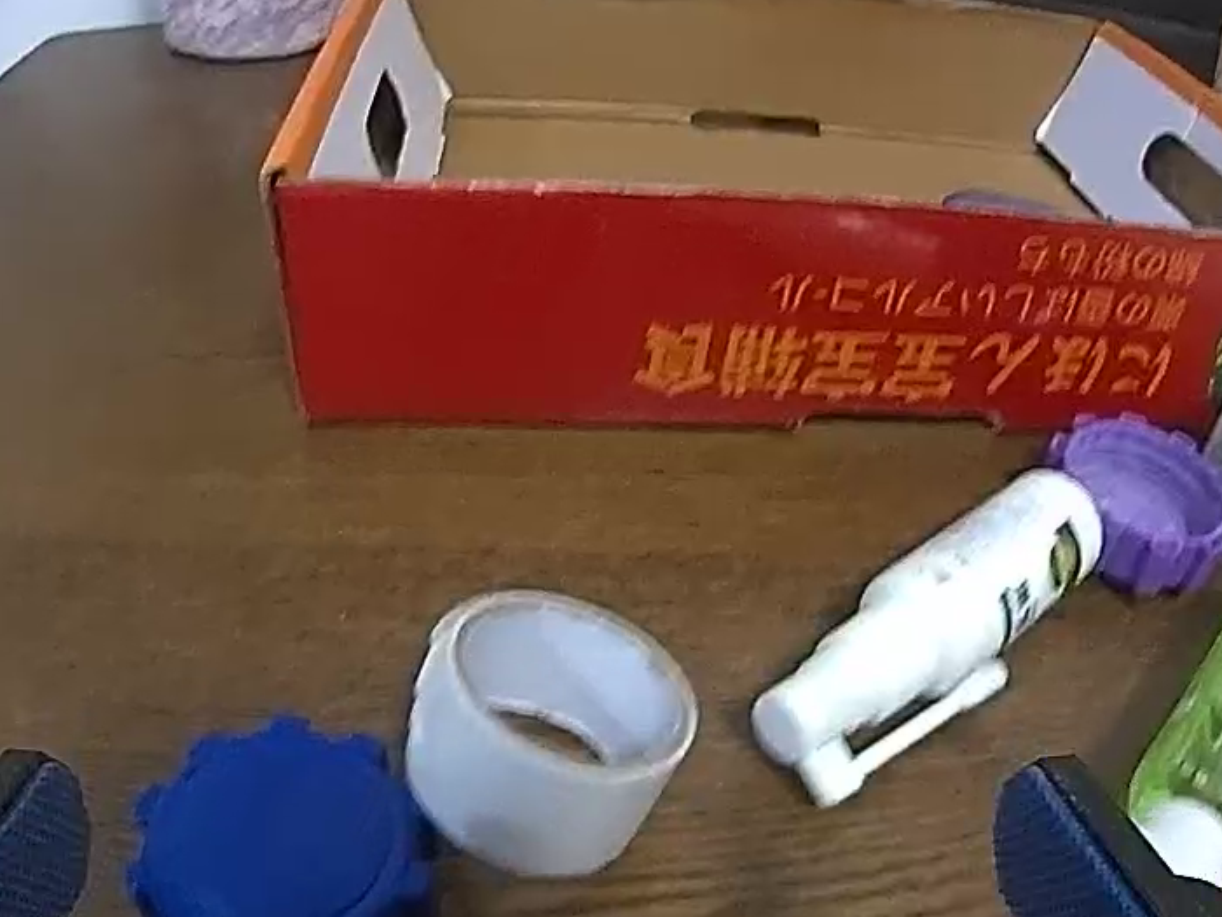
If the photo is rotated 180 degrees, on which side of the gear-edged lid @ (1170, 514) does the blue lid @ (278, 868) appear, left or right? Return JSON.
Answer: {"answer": "right"}
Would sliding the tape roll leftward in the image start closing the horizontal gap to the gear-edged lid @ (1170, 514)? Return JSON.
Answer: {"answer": "no"}
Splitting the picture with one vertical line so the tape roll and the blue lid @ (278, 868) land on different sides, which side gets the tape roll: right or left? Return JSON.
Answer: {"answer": "right"}
